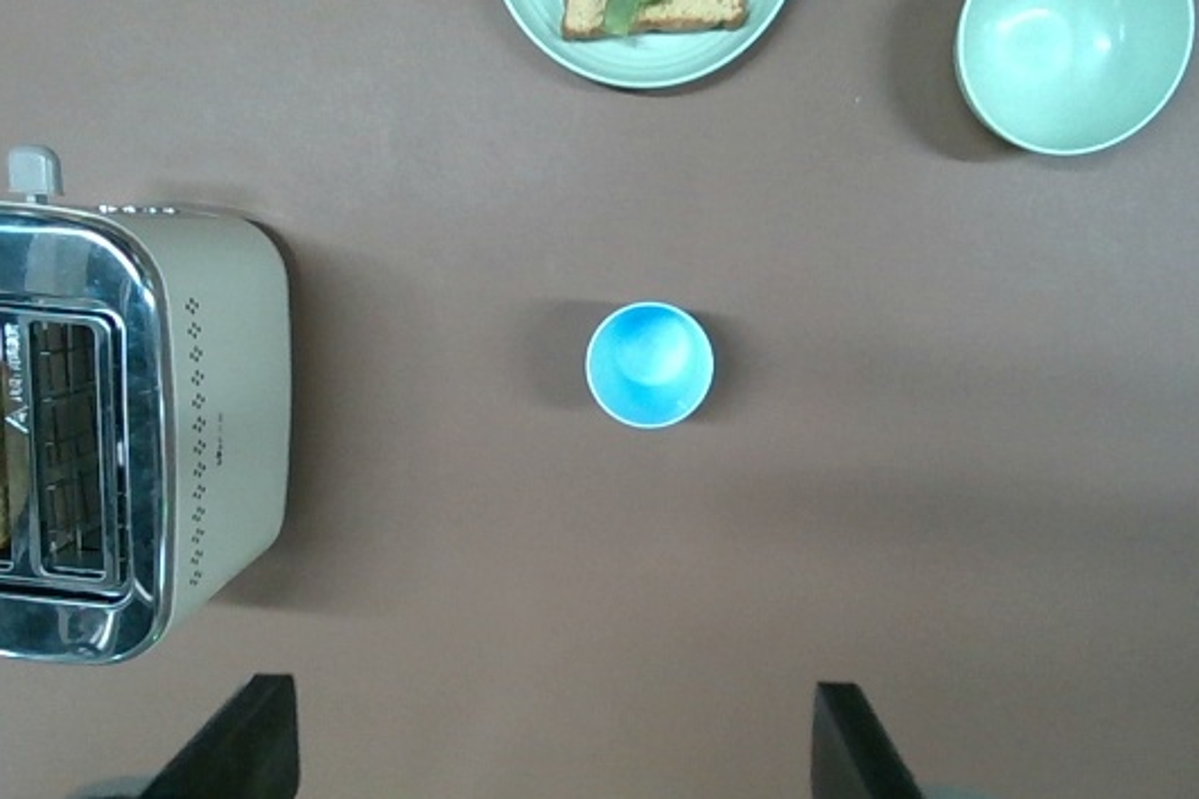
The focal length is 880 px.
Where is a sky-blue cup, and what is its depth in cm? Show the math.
Pixel: (646, 355)
Opposite edges: (585, 365), (712, 365)
Apparent span = 712 − 585 = 127 px
Actual span ≈ 8.1 cm
Depth = focal length × actual span / apparent span = 880 × 8.1 / 127 = 56.1 cm
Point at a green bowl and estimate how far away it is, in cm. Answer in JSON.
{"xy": [1073, 32], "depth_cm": 54.5}
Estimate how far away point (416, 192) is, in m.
0.60
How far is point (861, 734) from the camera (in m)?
0.13
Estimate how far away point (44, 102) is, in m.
0.60
